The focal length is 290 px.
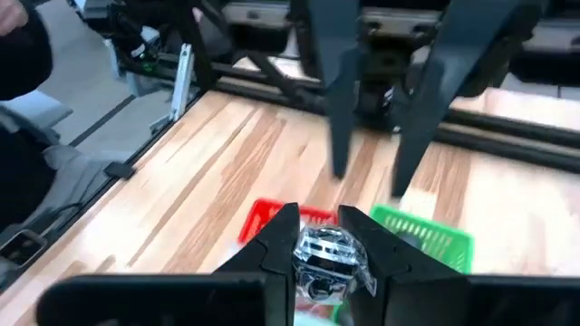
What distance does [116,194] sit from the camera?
1.614ft

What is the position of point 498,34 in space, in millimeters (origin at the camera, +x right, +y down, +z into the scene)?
(76, -47, 106)

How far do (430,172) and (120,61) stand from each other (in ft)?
2.451

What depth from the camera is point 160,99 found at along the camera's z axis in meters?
2.113

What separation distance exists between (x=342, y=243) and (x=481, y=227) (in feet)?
1.304

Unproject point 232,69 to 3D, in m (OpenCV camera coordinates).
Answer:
(-0.132, -0.217, 0.673)

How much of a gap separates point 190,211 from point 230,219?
67 mm

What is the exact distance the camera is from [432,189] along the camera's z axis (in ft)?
1.420

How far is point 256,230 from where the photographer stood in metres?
0.380

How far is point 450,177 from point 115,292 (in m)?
0.485

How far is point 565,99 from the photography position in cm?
52.4

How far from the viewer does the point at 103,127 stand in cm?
198.4

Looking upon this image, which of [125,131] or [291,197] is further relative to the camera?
[125,131]

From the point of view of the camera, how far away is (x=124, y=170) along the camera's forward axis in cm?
51.1

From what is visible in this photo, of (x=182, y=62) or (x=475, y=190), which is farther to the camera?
(x=182, y=62)

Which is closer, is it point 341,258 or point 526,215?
point 341,258

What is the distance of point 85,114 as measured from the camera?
2099mm
